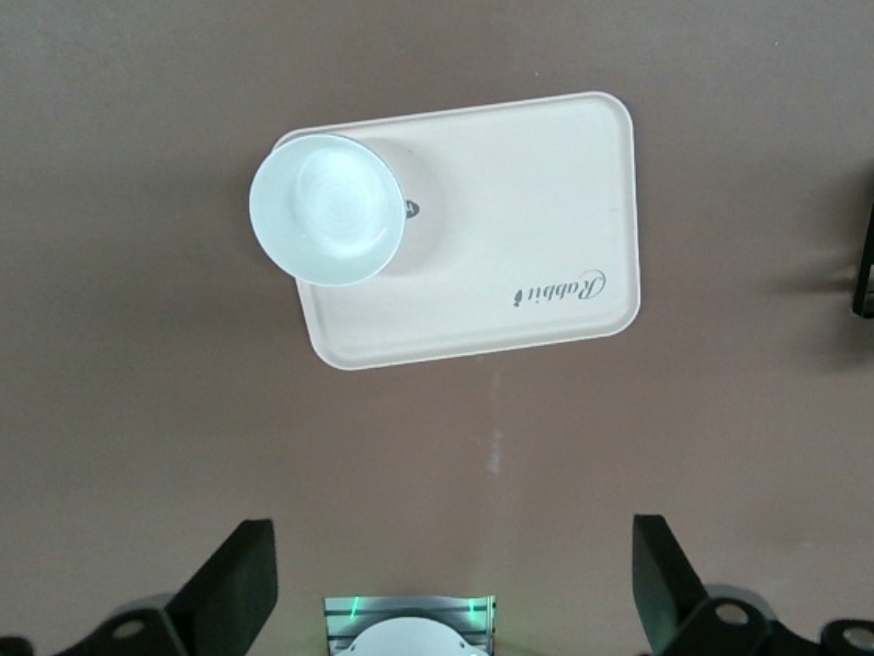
the light blue cup near x=326, y=200 physical width (cm):
12
